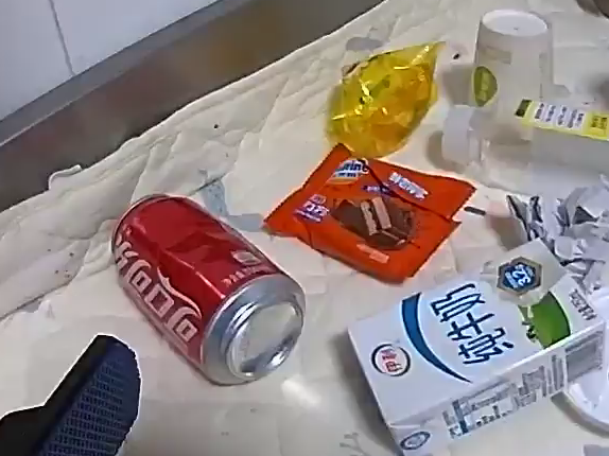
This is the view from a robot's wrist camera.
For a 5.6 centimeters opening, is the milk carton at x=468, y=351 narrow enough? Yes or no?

No

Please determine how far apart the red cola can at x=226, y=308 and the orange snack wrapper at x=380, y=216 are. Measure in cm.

12.9

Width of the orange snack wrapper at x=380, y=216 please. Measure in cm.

9.8

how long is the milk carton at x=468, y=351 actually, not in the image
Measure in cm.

10.7

